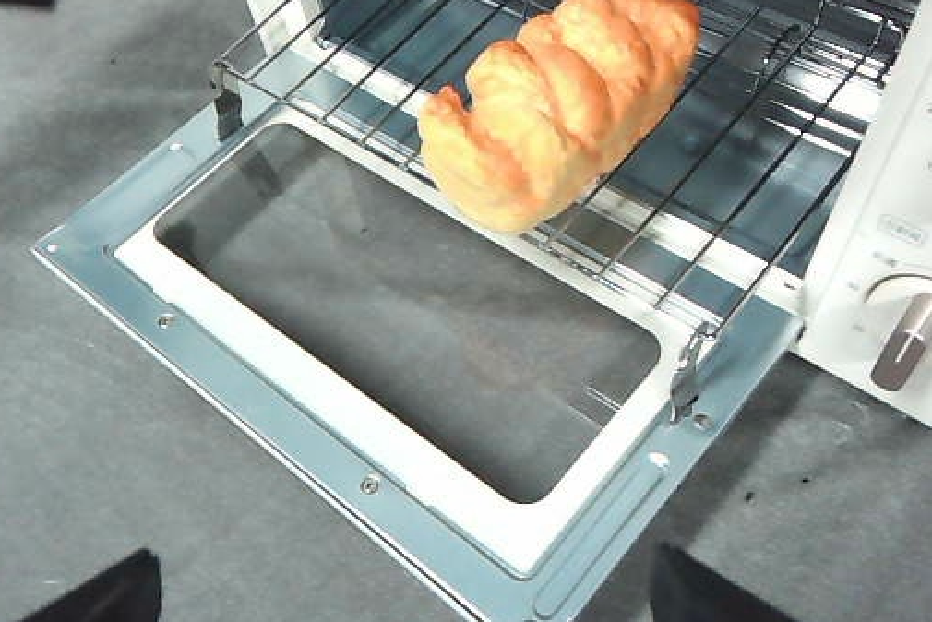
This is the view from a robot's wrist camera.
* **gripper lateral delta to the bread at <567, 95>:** right: 5.2 cm
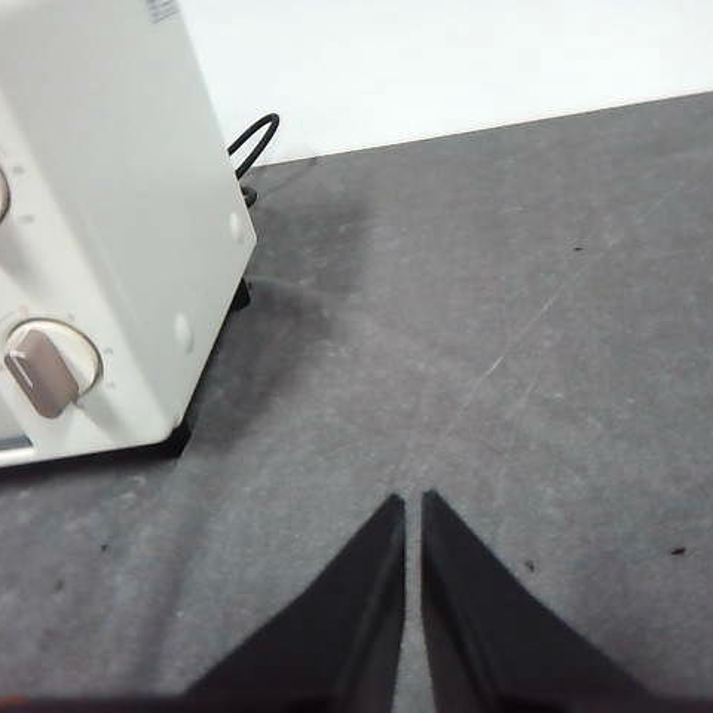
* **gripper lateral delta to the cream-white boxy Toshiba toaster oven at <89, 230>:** left: 12.0 cm
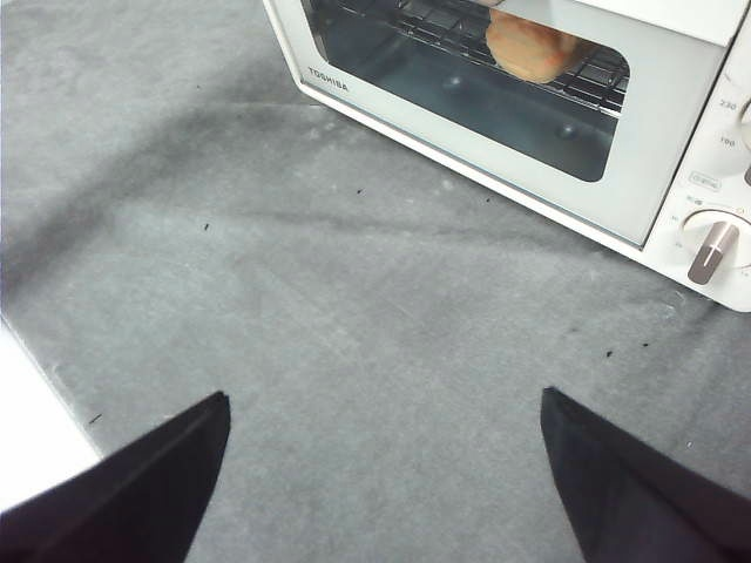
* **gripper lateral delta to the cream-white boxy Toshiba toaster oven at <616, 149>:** right: 11.6 cm
